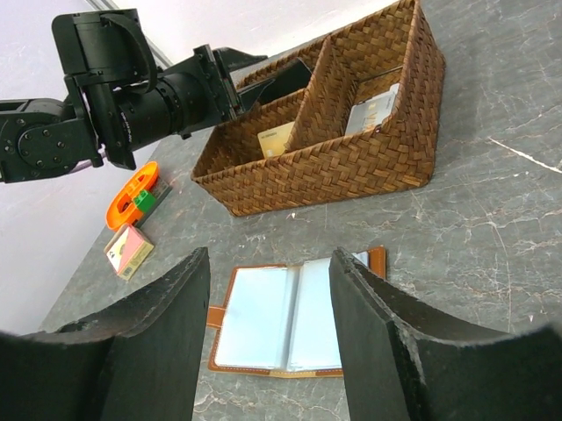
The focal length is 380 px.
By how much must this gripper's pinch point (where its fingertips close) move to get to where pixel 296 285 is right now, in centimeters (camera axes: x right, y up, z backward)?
(1.8, -5.2, -20.0)

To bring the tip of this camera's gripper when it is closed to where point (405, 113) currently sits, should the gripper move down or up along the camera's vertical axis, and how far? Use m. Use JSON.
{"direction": "up", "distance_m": 0.095}

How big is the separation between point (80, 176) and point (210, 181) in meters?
0.512

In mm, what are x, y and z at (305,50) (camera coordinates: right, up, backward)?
(30, 198, -469)

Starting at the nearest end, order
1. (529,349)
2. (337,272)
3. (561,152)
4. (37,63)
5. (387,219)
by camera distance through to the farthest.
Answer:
1. (529,349)
2. (337,272)
3. (561,152)
4. (387,219)
5. (37,63)

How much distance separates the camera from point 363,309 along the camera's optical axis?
0.300 feet

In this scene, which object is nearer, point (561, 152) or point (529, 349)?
point (529, 349)

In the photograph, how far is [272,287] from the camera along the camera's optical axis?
352mm

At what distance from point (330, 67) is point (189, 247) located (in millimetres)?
293

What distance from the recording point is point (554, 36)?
34.3 centimetres

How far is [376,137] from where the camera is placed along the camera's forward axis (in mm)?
302

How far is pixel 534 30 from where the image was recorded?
1.189 ft

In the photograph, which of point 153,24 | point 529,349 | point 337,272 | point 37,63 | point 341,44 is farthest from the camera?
point 153,24

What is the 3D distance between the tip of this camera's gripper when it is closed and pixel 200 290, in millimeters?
36

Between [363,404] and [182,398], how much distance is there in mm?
47

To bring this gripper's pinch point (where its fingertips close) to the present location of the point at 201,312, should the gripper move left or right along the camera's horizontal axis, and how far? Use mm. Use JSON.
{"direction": "left", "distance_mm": 22}

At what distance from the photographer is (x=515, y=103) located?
32.8cm

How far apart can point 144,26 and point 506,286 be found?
90.1 centimetres

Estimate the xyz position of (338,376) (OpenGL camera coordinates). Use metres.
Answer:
(0.043, -0.124, -0.282)

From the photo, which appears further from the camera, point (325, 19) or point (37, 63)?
point (37, 63)

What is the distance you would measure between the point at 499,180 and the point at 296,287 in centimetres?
18.8

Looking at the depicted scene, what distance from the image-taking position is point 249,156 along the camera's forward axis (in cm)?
52.4

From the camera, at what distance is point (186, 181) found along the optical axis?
2.117ft

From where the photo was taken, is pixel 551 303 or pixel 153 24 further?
pixel 153 24

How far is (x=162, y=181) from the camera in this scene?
2.254 feet

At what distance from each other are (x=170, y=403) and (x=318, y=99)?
36.5cm

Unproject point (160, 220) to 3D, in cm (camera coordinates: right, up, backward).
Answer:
(-19.9, -1.7, -62.3)
